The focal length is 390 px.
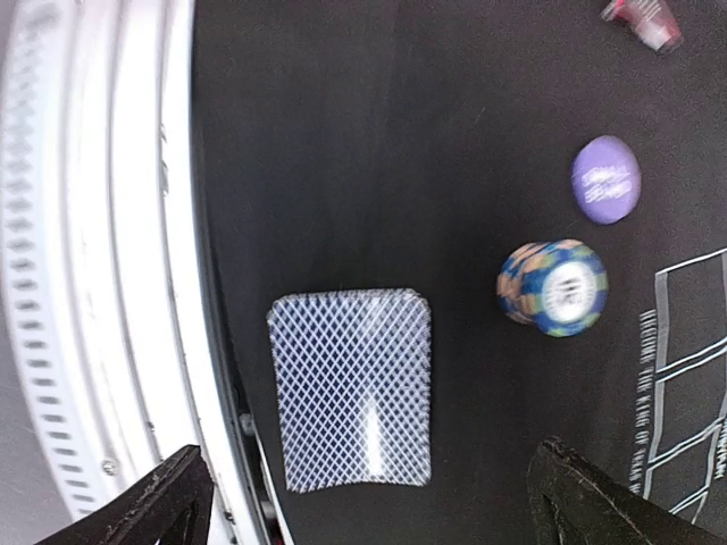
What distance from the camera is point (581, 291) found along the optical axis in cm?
15.6

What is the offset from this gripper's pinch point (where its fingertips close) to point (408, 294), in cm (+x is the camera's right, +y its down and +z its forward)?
(1.8, -4.1, 8.5)

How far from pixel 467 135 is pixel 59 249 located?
22.0 cm

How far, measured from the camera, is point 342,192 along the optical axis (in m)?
0.177

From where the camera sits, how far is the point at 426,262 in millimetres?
184

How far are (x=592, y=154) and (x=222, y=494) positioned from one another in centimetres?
28.1

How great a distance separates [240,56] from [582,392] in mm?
266

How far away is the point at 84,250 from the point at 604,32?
337 mm

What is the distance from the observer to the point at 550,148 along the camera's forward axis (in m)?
0.188

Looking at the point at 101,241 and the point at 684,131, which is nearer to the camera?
the point at 101,241

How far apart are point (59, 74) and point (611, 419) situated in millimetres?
397

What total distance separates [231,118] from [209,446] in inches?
6.52

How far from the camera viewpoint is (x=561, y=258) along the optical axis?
0.156 metres

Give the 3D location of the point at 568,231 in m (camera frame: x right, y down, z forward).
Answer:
(0.111, -0.022, 0.192)

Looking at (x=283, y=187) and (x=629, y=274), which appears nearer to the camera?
(x=283, y=187)

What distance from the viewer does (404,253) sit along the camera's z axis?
0.182 m

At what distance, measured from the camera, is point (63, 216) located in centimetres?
15.9

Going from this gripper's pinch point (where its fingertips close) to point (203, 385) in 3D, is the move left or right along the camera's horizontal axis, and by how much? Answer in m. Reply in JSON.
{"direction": "left", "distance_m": 0.081}

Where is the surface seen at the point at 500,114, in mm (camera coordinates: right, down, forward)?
(71, -82, 184)

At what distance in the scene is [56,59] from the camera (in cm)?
15.1

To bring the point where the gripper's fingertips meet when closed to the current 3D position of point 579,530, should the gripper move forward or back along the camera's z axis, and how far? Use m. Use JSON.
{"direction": "back", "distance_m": 0.022}

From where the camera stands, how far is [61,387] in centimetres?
16.4

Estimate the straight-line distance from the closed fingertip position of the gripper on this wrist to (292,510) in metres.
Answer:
0.128

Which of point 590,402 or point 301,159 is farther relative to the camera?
point 590,402

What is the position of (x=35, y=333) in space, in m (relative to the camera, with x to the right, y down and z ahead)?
(-0.184, 0.035, 0.160)
